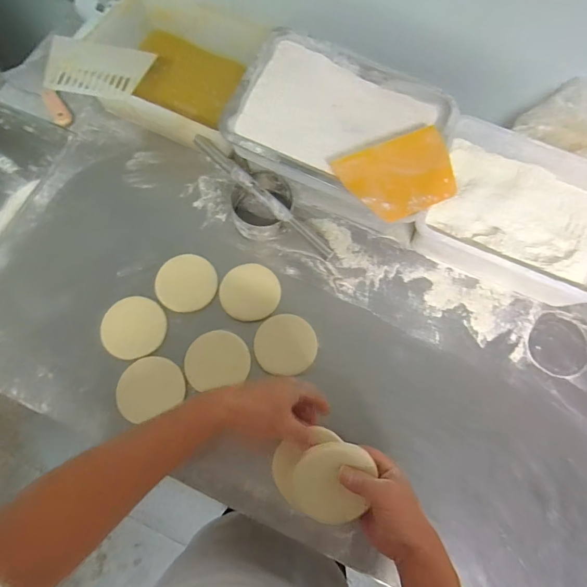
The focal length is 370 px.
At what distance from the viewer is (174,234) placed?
67.0 centimetres

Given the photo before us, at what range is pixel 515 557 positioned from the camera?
1.807 ft

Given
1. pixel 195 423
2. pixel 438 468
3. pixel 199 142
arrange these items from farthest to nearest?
pixel 199 142 > pixel 438 468 > pixel 195 423

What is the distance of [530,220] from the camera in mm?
680

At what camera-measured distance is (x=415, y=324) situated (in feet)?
2.12

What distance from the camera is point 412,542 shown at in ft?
1.31

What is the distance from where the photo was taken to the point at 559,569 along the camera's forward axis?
550 millimetres

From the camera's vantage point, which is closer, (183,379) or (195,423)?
(195,423)

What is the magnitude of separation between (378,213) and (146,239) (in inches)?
15.97

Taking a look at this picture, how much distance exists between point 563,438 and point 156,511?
1.25 m

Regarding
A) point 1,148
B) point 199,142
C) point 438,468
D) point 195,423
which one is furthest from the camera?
point 1,148

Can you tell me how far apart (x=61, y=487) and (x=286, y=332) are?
14.00 inches

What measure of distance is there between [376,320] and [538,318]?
0.30 metres

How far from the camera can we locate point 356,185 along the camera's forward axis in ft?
1.87

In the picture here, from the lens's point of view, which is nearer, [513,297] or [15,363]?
[15,363]

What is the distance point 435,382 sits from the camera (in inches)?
24.05

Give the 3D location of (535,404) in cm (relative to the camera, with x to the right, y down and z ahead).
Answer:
(40.6, 18.7, 61.9)

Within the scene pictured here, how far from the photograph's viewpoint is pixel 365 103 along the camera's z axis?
67.0 centimetres

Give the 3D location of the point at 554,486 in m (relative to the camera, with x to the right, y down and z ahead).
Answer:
(0.414, 0.306, 0.585)

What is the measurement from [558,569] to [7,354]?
0.91m

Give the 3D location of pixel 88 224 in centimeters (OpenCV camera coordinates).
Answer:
(-36.7, -12.4, 66.0)

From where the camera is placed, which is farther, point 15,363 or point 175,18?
point 175,18

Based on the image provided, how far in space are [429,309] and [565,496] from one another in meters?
0.35
